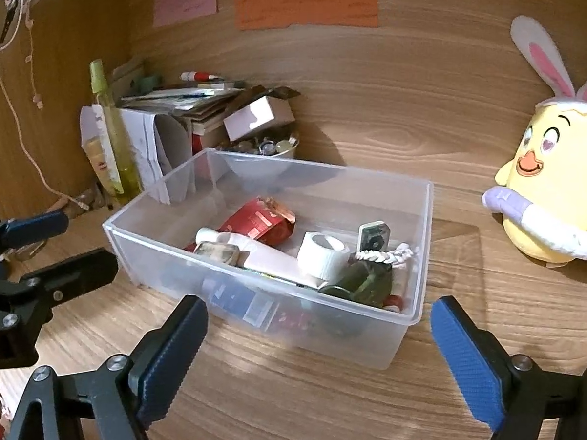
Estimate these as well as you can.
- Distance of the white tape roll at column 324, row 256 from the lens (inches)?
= 9.1
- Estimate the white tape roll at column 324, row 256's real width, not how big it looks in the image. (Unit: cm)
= 3.9
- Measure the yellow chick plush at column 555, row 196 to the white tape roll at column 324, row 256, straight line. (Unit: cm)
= 21.6
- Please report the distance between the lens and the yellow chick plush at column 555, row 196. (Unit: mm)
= 210
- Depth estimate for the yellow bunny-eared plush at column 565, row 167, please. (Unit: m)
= 0.201
